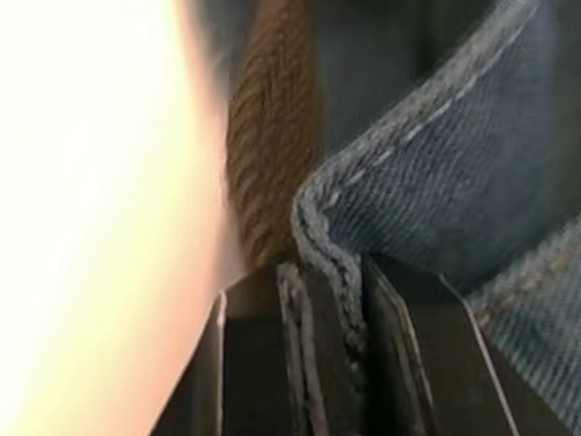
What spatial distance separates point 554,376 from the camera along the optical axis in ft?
0.300

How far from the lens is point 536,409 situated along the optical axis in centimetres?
6.6

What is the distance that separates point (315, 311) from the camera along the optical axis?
0.246 feet

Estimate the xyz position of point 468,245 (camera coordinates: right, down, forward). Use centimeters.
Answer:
(2.3, 0.4, 10.0)

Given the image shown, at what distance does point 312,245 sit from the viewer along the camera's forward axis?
0.084 metres

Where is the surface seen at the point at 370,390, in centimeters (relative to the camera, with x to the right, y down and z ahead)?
(0.8, 1.7, 7.6)

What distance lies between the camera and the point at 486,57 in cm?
9.6

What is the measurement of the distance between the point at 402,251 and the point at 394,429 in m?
0.028

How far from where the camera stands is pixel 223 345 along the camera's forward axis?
6.9cm

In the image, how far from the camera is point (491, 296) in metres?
0.092

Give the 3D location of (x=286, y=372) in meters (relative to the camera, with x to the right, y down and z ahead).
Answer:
(0.000, 0.014, 0.067)

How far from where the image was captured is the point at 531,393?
0.067 meters

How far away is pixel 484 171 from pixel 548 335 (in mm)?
22

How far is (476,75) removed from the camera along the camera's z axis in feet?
0.311
